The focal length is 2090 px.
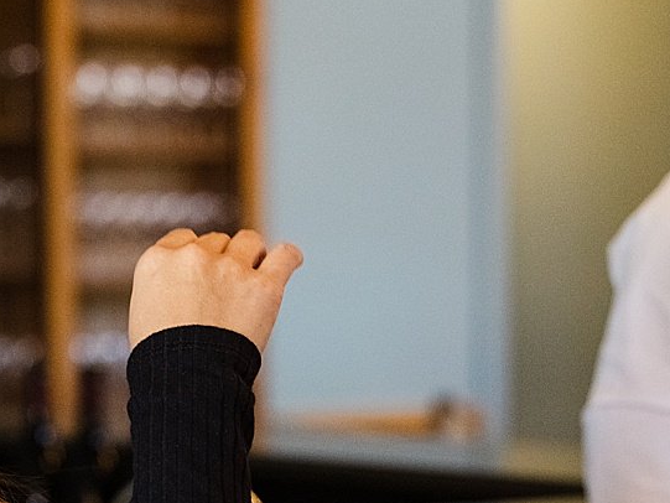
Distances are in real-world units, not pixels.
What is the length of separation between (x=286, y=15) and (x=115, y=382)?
1395 mm

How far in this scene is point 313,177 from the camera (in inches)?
268

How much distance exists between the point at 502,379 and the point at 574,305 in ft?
1.45

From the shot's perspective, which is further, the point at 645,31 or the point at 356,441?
the point at 645,31

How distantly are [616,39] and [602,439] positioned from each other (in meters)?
5.62

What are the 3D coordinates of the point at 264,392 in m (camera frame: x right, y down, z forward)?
(-0.21, 0.43, 6.38)

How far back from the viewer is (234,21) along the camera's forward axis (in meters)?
6.28

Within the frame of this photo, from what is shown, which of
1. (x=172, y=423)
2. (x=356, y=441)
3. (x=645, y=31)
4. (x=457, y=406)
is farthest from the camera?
(x=645, y=31)

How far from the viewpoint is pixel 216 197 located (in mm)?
6352

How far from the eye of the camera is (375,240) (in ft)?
22.7

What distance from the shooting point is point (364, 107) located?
688cm

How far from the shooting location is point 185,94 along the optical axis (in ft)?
20.4

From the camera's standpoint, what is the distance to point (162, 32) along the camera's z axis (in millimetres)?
6171

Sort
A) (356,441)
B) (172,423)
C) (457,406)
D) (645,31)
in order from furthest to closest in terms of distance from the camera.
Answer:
(645,31) → (457,406) → (356,441) → (172,423)

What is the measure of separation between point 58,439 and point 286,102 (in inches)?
112

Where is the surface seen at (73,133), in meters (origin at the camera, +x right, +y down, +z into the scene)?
(-0.75, -0.34, 5.98)

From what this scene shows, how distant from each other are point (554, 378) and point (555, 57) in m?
1.11

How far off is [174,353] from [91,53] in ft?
16.8

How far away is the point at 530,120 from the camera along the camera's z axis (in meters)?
7.28

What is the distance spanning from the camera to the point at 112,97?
20.0ft

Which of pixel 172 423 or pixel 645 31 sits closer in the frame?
pixel 172 423

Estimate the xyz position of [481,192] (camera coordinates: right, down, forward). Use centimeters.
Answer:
(48, -19, 709)

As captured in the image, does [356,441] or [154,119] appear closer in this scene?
[356,441]
